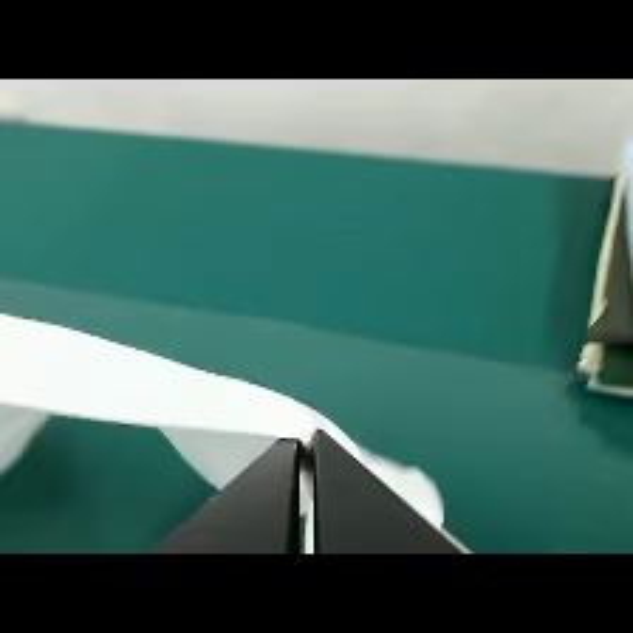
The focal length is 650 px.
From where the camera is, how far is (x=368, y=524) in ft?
0.377

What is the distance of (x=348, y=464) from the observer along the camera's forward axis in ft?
0.469

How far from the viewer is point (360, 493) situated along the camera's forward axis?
0.128 metres
